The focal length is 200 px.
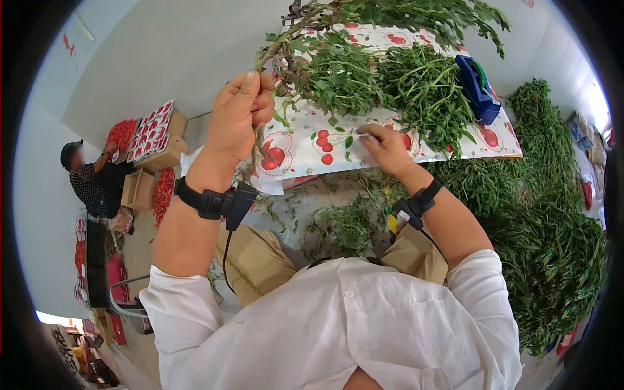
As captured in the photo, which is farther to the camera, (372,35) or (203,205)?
(372,35)

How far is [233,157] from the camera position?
214 millimetres

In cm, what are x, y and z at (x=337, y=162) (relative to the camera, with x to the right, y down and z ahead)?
(4.7, -6.9, 42.9)

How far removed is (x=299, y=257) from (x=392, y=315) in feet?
2.442

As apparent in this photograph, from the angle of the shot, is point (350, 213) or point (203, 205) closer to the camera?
point (203, 205)

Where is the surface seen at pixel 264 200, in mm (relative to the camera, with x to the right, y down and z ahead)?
(-261, 32, 983)

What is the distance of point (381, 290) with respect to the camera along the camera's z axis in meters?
0.228

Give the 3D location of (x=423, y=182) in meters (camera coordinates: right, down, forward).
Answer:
(0.187, -0.020, 0.310)

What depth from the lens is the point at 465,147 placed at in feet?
1.288

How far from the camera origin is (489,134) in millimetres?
378

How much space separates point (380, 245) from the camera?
830 millimetres

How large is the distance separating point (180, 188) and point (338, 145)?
13.14 inches

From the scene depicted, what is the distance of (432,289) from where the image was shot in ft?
0.693

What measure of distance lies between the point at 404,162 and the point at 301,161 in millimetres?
224

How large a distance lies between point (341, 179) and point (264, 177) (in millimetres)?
560

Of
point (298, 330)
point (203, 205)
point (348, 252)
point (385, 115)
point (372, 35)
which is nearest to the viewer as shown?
point (298, 330)

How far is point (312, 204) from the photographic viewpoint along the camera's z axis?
0.941m

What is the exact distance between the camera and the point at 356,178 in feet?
3.090

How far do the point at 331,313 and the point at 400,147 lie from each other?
0.283 metres

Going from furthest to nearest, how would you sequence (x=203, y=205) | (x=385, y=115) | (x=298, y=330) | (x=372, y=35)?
1. (x=372, y=35)
2. (x=385, y=115)
3. (x=203, y=205)
4. (x=298, y=330)

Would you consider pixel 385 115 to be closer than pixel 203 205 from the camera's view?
No

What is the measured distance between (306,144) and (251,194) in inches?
8.78

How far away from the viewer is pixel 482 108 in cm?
34.6
